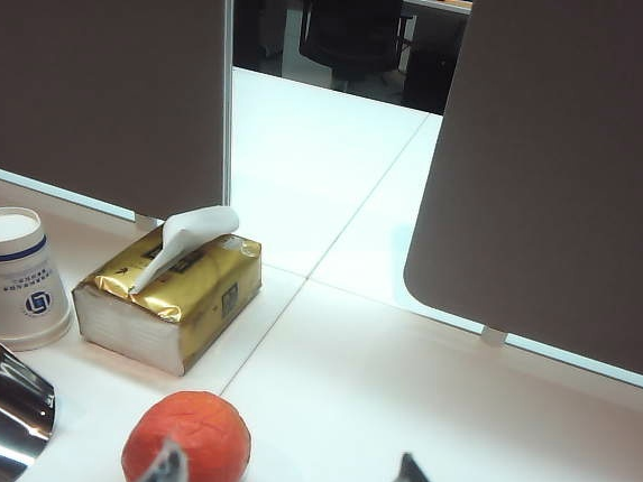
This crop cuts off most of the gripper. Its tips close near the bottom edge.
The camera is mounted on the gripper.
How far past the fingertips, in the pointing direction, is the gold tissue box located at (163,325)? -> ~0.254 metres
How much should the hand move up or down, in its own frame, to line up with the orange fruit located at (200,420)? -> down: 0.140 metres
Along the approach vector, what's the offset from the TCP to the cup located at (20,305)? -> ~0.266 metres
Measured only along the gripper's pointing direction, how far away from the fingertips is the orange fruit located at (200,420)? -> ~0.151 metres
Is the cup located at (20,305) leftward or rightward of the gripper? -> left
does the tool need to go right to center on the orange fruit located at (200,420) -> no
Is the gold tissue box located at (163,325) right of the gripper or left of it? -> left
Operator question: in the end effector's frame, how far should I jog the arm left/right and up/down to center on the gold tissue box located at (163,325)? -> left: 0.127 metres; down: 0.146 metres
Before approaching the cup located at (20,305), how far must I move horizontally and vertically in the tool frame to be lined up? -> left: 0.239 metres; down: 0.136 metres
